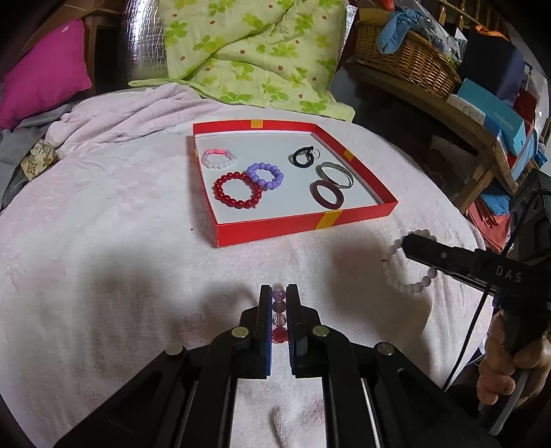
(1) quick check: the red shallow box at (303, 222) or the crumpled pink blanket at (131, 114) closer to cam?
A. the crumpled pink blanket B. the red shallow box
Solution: B. the red shallow box
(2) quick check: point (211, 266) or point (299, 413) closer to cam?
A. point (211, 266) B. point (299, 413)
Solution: B. point (299, 413)
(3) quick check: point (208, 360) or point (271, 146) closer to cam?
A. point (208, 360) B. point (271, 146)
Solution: A. point (208, 360)
